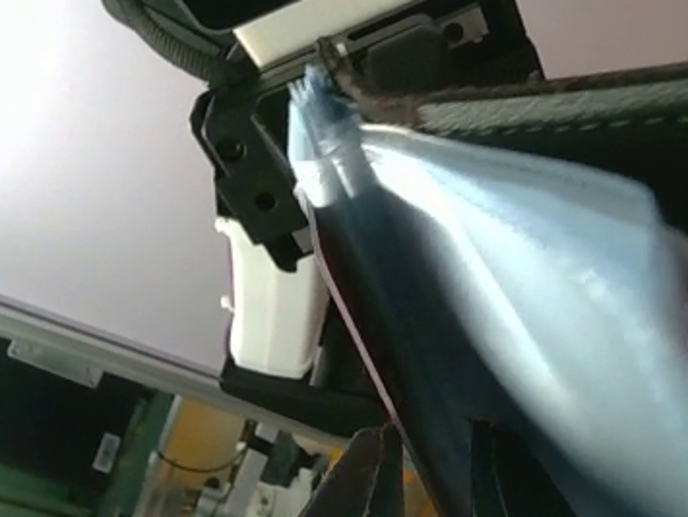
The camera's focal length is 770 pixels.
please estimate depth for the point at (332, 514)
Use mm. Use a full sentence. Along the camera's viewing axis, the point at (332, 514) is 71 mm out.
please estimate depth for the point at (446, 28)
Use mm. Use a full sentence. Along the camera's viewing axis, the point at (446, 28) is 210 mm out.
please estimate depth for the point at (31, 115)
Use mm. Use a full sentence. Along the camera's viewing axis, the point at (31, 115) is 797 mm out.
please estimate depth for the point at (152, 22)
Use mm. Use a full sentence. Along the camera's viewing axis, the point at (152, 22) is 287 mm out.
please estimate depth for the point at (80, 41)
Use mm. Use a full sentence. Along the camera's viewing axis, the point at (80, 41) is 766 mm out.
